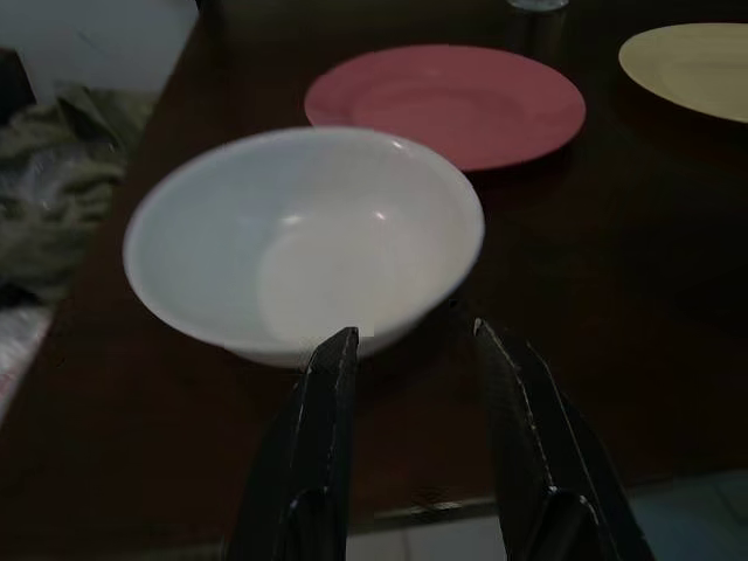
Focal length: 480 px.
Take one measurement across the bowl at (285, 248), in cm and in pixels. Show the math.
Actual span ≈ 15.3 cm
Edge pixels: (127, 275), (482, 215)
Span in pixels = √((482 − 127)² + (275 − 215)²) = 360 px
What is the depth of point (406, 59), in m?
0.418
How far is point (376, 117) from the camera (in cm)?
36.5
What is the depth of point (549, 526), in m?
0.068
